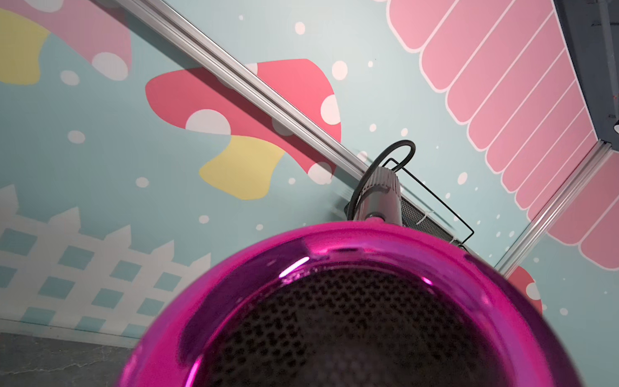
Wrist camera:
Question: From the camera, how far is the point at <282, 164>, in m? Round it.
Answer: 0.47 metres

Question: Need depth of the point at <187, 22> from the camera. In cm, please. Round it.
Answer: 33 centimetres

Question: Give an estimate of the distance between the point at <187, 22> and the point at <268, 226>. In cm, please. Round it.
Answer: 30 centimetres

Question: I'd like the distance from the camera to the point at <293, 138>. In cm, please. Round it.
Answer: 46 centimetres

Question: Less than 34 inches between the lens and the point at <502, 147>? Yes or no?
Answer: Yes

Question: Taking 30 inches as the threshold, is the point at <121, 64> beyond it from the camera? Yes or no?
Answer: No

